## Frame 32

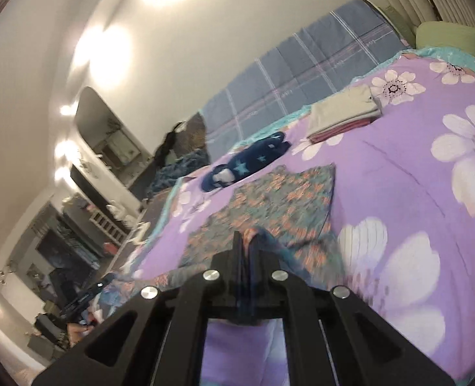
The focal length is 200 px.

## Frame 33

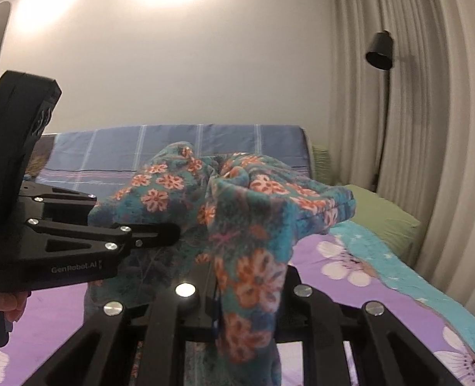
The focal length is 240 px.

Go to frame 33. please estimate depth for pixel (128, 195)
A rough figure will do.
Approximately 17 centimeters.
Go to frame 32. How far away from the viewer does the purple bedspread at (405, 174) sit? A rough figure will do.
Approximately 23 centimeters.
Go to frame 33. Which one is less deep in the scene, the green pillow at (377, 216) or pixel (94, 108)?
The green pillow at (377, 216).
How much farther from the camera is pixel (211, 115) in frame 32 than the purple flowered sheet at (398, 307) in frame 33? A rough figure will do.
100 centimeters.
